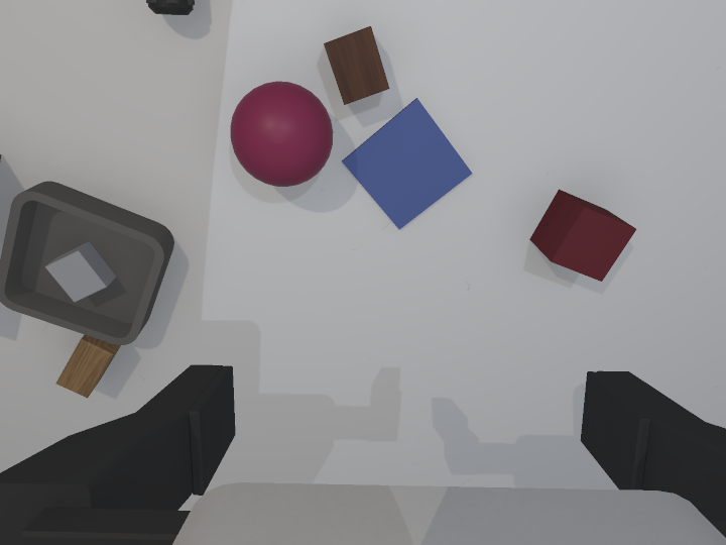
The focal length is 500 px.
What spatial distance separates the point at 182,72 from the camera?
292 millimetres

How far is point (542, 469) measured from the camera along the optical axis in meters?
0.442

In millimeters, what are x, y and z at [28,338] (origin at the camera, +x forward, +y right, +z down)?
(362, -240, 47)

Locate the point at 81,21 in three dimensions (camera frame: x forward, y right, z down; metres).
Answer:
(0.279, -0.156, -0.139)

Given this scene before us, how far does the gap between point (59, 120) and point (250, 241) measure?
0.132 meters

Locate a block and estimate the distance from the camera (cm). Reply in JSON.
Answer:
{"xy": [357, 65], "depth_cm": 27.1}

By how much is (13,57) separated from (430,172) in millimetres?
250

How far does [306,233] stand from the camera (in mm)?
338

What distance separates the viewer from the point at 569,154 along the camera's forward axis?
1.063ft

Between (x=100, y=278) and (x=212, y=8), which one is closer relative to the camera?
(x=212, y=8)

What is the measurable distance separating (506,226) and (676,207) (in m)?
0.116

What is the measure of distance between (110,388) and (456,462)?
287mm

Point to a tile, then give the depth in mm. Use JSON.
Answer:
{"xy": [407, 165], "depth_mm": 319}

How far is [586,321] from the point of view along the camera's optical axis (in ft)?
1.242

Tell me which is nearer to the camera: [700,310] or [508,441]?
[700,310]

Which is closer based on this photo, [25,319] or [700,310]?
[25,319]

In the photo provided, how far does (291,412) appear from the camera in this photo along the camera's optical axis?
0.402 meters

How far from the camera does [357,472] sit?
433 millimetres

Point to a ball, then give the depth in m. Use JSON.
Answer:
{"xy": [281, 133], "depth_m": 0.255}

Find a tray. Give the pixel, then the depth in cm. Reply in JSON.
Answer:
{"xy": [67, 232], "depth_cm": 32.7}

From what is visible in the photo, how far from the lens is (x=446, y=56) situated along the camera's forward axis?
0.969ft
